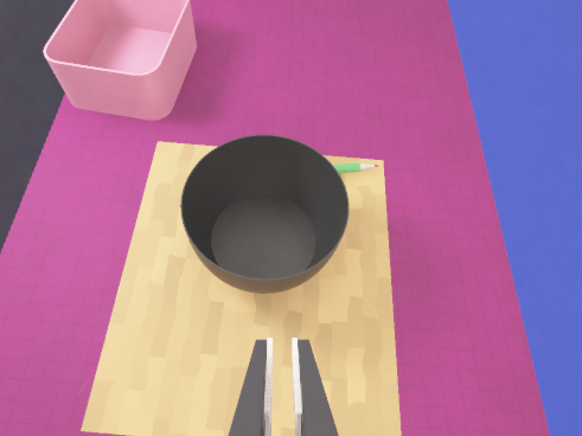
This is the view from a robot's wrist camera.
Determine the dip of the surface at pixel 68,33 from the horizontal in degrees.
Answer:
90 deg.
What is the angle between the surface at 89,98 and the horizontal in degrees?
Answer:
90 deg.
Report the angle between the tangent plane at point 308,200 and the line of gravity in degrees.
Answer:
26 deg.
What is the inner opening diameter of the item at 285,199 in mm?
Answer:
137 mm.
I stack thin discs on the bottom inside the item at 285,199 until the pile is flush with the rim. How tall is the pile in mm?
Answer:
73 mm.
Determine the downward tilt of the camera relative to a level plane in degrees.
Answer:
61 deg.
